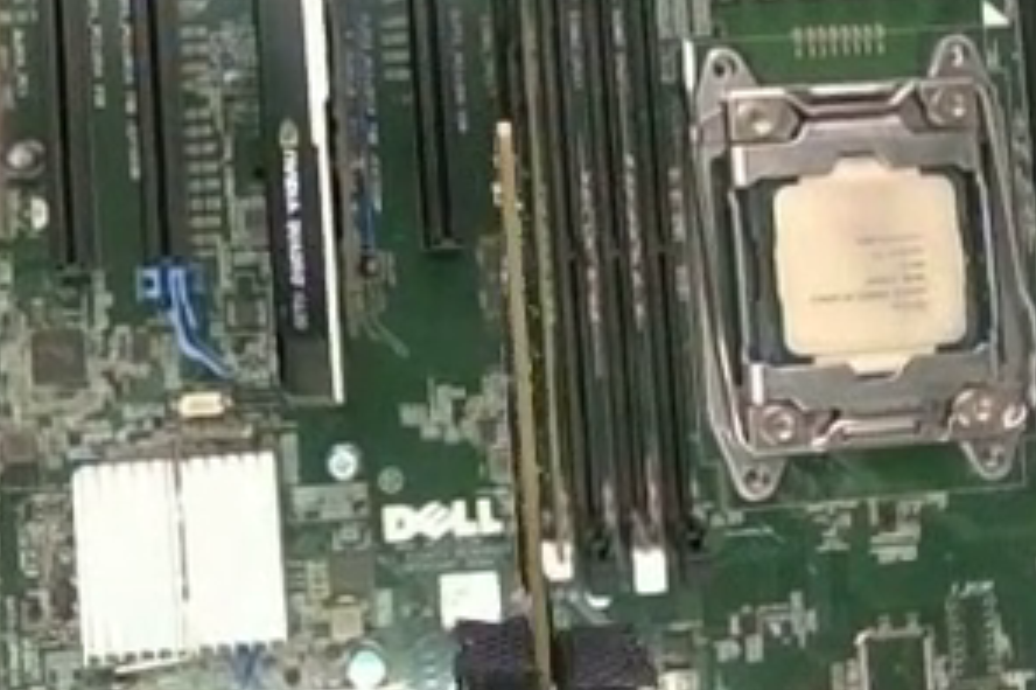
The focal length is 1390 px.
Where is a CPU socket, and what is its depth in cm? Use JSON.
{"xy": [859, 260], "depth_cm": 31.4}
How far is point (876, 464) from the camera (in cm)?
31.9
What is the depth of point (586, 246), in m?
0.315
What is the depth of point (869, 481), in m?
0.318
